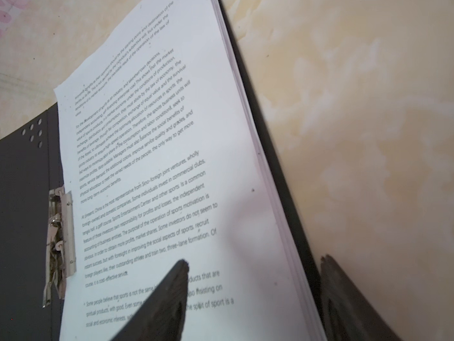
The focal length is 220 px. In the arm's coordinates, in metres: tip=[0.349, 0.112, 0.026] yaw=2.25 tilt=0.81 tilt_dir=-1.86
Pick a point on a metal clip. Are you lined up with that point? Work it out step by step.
Metal clip: at (60, 267)
Spot straight below the gripper: (265, 260)
Offset right in the image: about -0.200 m
Offset up in the image: about -0.030 m
Image right, in the arm's axes = (cos(yaw), sin(yaw)) = (cos(2.25), sin(2.25)) = (-0.628, 0.778)
Image up, in the arm's axes = (-sin(yaw), cos(yaw)) = (-0.778, -0.628)
Move = offset right * image right + offset up * image up = -0.200 * (-0.628, 0.778) + (-0.030) * (-0.778, -0.628) = (0.149, -0.137) m
Goal = tip + move = (0.349, 0.112) + (0.149, -0.137) = (0.498, -0.025) m
Distance to move = sqrt(0.149^2 + (-0.137)^2) = 0.202 m
Lined up (within 0.02 m)? 0.202 >= 0.02, so no
